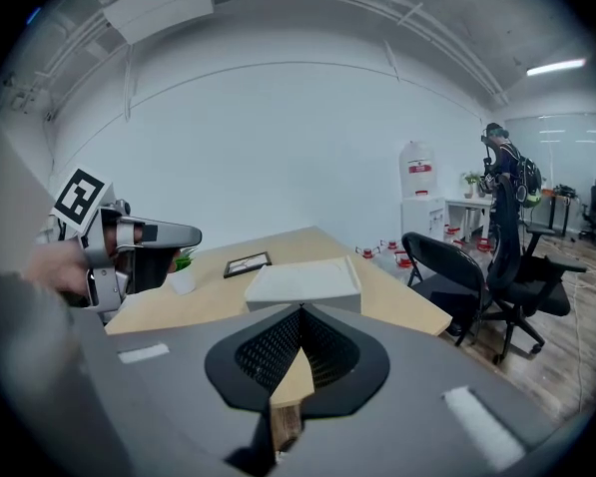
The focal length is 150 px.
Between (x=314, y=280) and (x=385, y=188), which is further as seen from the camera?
(x=385, y=188)

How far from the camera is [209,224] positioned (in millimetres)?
989

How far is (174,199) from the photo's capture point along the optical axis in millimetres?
898

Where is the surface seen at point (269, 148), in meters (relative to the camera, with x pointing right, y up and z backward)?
(-0.204, 0.620, -0.933)

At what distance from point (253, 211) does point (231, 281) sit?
0.606m

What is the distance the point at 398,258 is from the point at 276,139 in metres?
1.184

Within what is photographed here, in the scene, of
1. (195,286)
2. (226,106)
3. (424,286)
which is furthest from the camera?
(226,106)

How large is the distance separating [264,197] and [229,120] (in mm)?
613

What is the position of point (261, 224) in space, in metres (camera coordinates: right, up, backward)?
(-0.263, 0.102, -1.055)

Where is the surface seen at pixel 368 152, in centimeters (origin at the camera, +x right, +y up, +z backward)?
(57.4, 70.4, -104.8)

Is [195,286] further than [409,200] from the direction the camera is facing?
No

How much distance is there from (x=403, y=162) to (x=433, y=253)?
40.22 inches

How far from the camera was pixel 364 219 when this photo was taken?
118.2cm

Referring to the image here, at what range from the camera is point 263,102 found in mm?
836

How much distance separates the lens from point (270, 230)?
3.528 ft

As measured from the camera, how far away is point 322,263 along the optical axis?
0.395m

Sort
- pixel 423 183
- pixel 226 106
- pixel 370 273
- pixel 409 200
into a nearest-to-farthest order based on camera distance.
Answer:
pixel 370 273 → pixel 226 106 → pixel 423 183 → pixel 409 200

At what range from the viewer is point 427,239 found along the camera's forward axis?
472 mm

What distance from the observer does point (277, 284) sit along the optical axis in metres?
0.340

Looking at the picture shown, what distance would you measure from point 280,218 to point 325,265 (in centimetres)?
74.5

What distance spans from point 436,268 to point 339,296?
0.550 metres

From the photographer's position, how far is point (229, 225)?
1.017m

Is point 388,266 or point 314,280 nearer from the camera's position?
point 314,280
